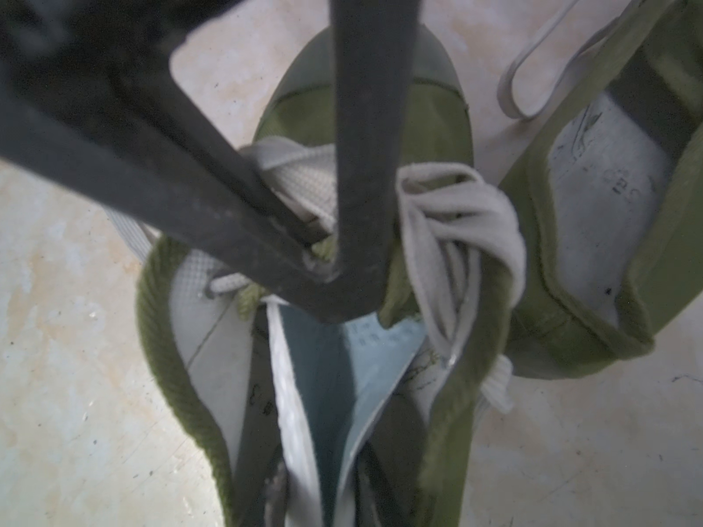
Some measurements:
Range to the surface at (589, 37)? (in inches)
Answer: It's about 7.8 in away.
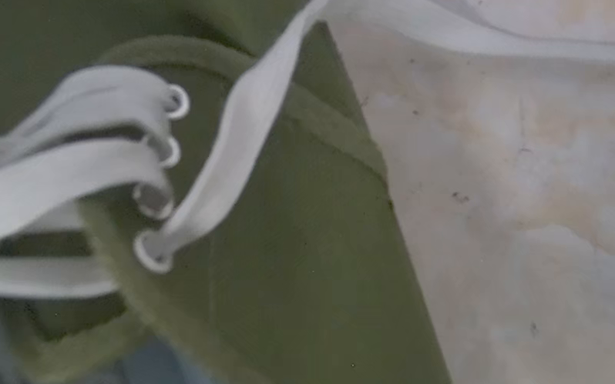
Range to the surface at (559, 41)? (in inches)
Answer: It's about 6.2 in away.
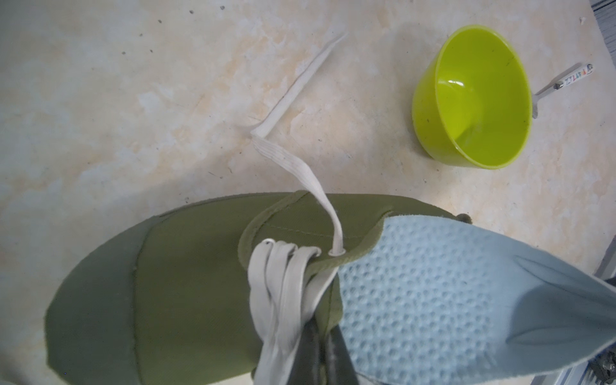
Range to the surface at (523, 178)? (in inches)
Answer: It's about 10.5 in away.
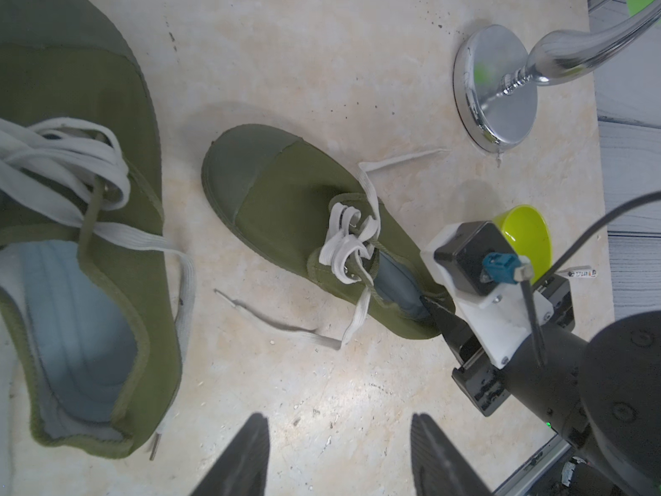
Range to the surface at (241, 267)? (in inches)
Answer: It's about 9.6 in away.
